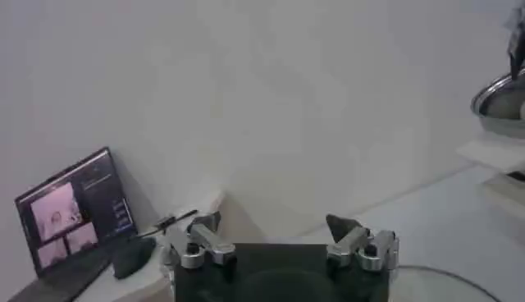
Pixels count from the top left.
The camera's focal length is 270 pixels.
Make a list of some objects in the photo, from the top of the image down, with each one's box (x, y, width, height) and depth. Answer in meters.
black laptop: [10, 148, 127, 154], 0.778 m
black computer mouse: [112, 238, 45, 42], 0.472 m

